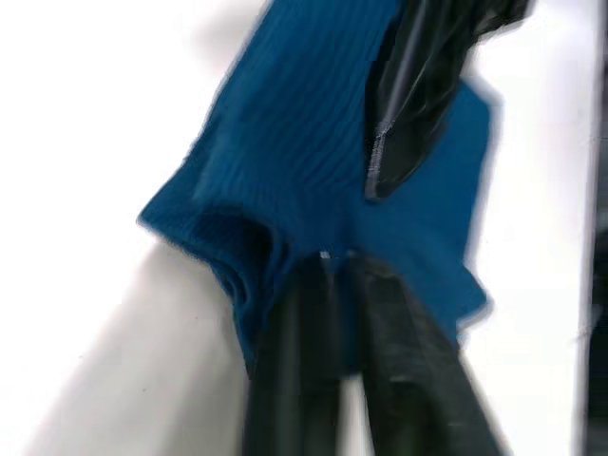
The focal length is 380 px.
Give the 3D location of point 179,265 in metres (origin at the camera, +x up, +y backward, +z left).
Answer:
(-0.013, -0.120, 0.039)

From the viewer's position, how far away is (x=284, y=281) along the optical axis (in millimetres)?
81

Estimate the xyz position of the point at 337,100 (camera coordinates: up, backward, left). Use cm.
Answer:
(3.3, -10.0, -0.9)

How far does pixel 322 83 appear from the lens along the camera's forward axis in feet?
0.32

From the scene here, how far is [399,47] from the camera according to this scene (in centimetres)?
10.4

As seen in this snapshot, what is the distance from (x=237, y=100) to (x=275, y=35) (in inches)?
0.74

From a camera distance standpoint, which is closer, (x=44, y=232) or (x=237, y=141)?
(x=237, y=141)

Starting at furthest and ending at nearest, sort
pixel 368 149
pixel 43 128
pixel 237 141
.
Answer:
pixel 43 128 > pixel 368 149 > pixel 237 141

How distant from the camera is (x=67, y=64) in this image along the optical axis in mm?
155

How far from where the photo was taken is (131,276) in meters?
0.12

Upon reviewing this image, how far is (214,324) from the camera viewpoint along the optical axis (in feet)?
0.37

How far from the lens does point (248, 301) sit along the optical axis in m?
0.10

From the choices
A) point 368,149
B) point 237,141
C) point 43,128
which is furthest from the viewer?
point 43,128

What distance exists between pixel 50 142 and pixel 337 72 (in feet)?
0.36

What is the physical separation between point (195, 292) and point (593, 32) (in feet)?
0.84

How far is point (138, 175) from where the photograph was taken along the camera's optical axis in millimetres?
134

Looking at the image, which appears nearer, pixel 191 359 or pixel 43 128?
pixel 191 359

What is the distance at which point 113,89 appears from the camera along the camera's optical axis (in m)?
0.15

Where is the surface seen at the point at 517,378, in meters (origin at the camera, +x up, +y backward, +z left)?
(-0.050, -0.118, -0.068)

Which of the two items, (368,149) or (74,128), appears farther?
(74,128)

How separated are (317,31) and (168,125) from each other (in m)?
0.08

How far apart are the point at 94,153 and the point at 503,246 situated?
15.5 cm

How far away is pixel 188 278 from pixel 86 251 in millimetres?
34
